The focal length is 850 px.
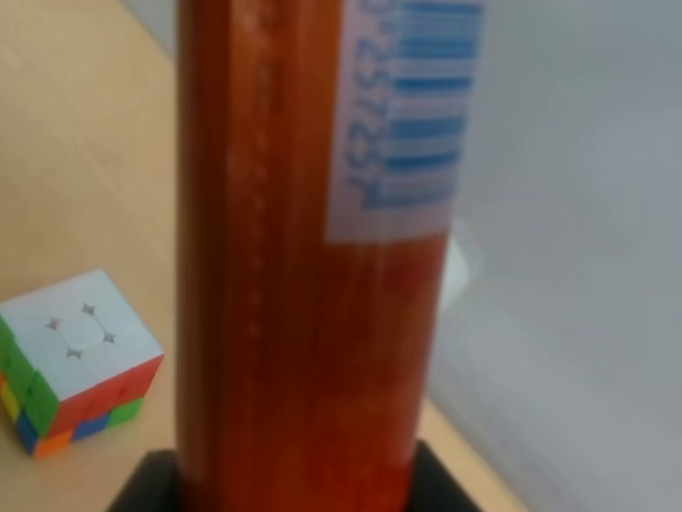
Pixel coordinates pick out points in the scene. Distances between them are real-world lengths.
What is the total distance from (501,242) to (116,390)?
0.229m

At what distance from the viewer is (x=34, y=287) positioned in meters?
0.462

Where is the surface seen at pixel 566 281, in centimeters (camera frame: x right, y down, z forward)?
(12.1, 1.4, 46.5)

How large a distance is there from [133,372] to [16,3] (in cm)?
33.8

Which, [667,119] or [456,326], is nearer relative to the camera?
[667,119]

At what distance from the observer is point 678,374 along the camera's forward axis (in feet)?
1.421

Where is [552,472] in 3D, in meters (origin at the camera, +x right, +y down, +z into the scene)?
(0.125, 0.128, 0.504)

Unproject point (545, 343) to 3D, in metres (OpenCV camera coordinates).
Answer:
(0.116, 0.050, 0.486)

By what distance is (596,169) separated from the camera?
1.426ft

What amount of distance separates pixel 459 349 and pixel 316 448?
45.1 centimetres

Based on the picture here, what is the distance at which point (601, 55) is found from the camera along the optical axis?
41.7 centimetres

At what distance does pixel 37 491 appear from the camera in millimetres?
389

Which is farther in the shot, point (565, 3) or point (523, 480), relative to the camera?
point (523, 480)

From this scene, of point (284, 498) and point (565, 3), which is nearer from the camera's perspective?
point (284, 498)

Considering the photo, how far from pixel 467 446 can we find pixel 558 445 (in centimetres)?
5.6

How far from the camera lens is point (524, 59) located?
0.448 m

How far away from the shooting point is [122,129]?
56.9 cm

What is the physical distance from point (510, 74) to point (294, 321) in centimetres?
39.6

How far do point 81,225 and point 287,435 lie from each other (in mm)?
442

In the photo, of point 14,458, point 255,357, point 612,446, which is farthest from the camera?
point 612,446

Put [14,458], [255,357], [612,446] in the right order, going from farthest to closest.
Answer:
[612,446] → [14,458] → [255,357]

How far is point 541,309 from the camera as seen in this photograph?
48.3 centimetres

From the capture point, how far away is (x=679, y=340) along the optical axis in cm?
42.8
